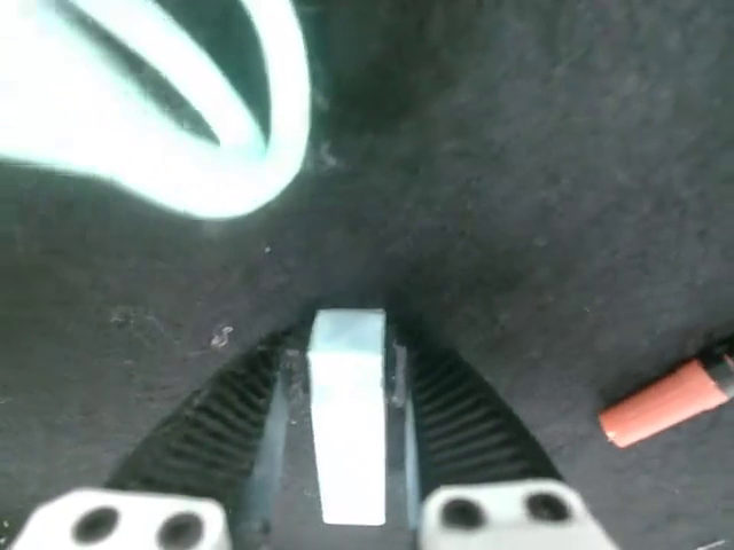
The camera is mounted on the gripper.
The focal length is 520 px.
What's the 3D distance the white block located at <348, 437> to point <48, 262>?
A. 8 centimetres
B. 12 centimetres
C. 6 centimetres
Answer:
A
Is point <260, 455> more than 4.7 centimetres from where the picture was taken?
A. Yes
B. No
Answer:
A
Say how far point <346, 279> is from point <284, 102>.
A. 6 centimetres
B. 4 centimetres
Answer:
B
